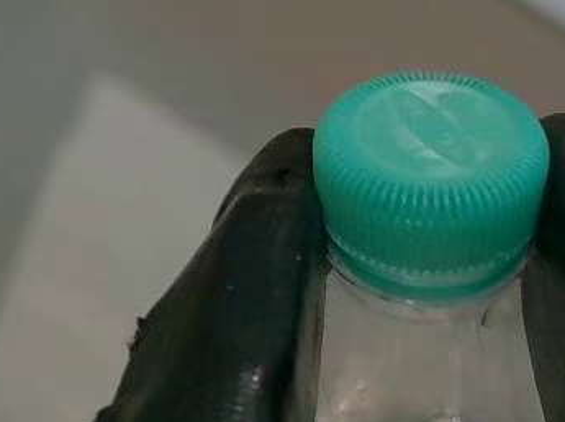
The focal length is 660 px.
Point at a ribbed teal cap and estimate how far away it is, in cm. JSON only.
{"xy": [429, 159], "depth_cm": 7.7}
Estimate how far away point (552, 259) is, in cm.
7.5
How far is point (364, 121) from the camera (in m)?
0.08
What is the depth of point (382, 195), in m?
0.07
